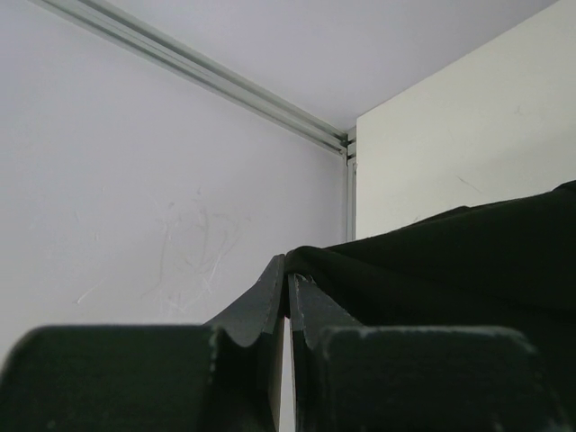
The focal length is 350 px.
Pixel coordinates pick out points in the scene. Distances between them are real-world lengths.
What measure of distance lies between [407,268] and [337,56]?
37.8 centimetres

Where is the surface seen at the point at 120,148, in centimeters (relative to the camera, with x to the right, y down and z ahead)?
(-20.5, -8.9, 42.2)

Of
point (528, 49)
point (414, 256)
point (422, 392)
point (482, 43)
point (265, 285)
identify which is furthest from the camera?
point (482, 43)

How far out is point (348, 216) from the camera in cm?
60.1

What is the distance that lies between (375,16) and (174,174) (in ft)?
1.038

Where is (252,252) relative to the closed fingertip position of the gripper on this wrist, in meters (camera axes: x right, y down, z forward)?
(-0.052, 0.027, 0.359)

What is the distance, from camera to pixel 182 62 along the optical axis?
0.483m

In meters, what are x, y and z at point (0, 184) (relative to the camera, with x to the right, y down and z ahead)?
(-0.285, -0.036, 0.343)

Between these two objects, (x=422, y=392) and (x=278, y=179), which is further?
(x=278, y=179)

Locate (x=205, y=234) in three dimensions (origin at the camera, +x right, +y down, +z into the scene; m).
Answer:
(-0.112, 0.017, 0.469)

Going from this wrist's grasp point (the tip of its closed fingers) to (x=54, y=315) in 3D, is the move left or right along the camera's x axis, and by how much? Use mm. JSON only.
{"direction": "left", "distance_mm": 233}

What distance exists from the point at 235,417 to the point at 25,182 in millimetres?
414

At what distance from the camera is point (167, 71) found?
0.479 m

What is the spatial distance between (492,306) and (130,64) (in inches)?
18.85

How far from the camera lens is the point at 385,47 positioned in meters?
0.462

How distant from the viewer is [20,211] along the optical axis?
34.8 centimetres

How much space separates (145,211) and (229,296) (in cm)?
15.4

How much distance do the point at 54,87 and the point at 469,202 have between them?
1.599 ft

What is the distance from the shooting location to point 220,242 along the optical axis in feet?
1.576

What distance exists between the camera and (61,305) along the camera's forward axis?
1.160ft

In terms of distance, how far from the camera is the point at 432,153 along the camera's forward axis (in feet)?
1.522

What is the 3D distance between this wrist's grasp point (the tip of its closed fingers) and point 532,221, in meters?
0.155

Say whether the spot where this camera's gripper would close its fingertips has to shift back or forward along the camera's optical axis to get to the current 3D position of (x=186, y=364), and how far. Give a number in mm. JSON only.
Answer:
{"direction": "back", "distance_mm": 118}

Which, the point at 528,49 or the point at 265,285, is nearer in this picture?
the point at 265,285

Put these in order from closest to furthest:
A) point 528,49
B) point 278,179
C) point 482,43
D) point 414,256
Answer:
point 414,256 → point 528,49 → point 482,43 → point 278,179

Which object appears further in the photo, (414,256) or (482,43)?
(482,43)

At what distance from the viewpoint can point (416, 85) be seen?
517 mm
